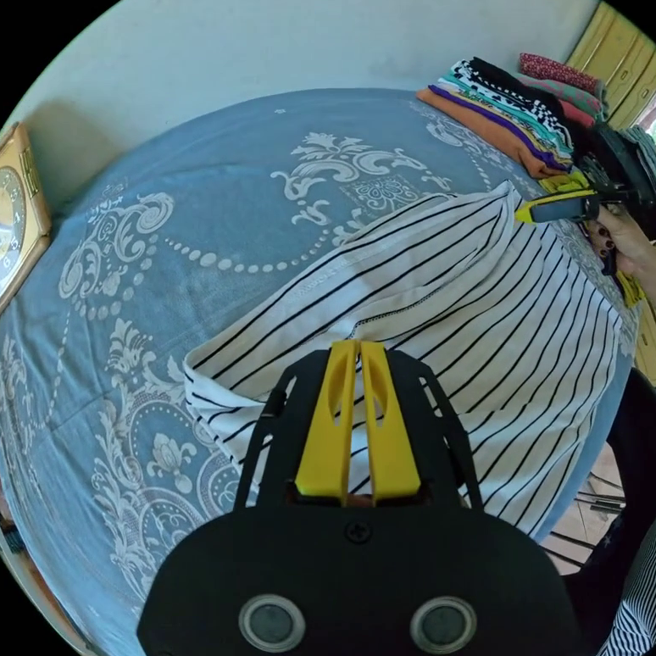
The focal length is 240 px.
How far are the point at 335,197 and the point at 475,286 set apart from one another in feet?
0.86

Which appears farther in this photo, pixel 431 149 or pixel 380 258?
pixel 431 149

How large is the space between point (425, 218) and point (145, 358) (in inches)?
17.74

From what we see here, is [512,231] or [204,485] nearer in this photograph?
[204,485]

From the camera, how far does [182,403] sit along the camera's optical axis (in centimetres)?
24.4

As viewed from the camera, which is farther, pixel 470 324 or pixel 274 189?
pixel 274 189

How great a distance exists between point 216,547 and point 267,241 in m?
0.34

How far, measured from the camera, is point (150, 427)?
0.23m

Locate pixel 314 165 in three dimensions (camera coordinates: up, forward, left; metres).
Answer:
(0.301, 0.390, 0.032)

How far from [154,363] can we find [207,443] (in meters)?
0.12

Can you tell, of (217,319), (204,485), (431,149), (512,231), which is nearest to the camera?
(204,485)

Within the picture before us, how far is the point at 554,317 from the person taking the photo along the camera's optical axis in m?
0.30

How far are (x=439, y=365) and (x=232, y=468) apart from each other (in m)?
0.27

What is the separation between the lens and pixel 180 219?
0.34m

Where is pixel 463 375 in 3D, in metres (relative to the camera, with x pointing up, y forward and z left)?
(-0.056, 0.259, -0.166)

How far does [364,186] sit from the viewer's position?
0.38 m

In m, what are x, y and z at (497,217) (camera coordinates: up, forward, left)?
(0.226, 0.364, -0.319)

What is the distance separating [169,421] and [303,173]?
431 mm

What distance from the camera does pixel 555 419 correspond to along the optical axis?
21.1 centimetres

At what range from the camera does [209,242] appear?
32.3 cm

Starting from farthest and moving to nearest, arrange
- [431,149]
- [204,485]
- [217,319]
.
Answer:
[431,149], [217,319], [204,485]

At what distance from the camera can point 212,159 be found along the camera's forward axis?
396mm

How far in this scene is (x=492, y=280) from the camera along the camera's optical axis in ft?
1.02
